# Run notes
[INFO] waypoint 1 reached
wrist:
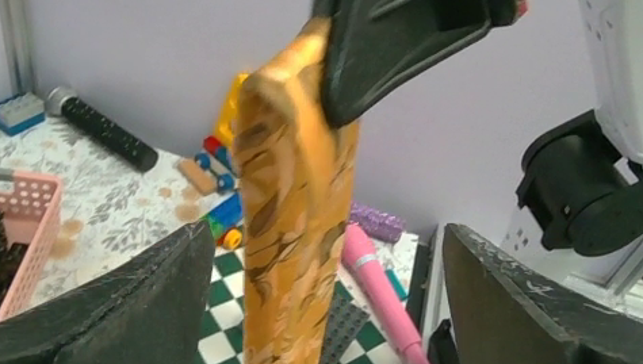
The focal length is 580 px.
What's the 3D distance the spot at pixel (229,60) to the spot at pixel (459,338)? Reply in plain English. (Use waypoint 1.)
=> About 786 millimetres.
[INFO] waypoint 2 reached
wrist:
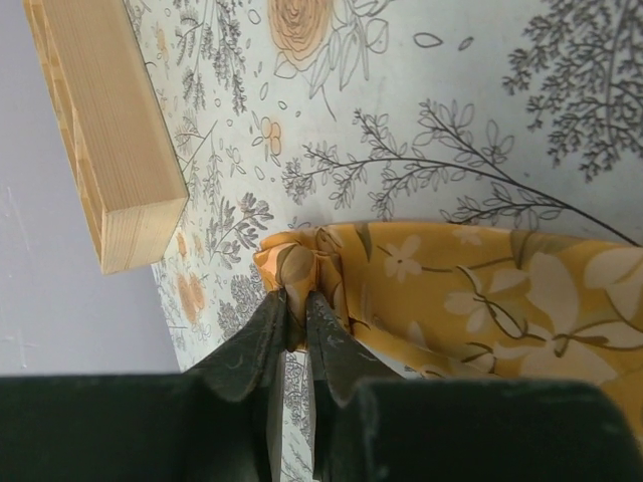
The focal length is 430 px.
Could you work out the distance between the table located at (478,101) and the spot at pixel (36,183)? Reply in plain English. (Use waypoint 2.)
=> Roughly 543 millimetres in a straight line.
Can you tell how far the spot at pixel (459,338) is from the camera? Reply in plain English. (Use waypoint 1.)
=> The depth is 131 millimetres.
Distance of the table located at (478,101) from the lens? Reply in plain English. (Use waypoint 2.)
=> I'd estimate 97 millimetres.
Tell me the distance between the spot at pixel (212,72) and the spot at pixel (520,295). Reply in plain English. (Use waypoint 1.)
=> About 837 millimetres apart.
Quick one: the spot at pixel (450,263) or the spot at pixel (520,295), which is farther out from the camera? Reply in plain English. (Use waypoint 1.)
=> the spot at pixel (450,263)
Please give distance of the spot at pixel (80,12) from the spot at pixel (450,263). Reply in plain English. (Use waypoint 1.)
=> About 880 millimetres apart.
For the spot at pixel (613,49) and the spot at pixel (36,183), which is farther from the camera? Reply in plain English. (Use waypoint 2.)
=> That's the spot at pixel (36,183).
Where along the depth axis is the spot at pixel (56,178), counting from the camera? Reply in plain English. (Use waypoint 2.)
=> 503 millimetres or so.
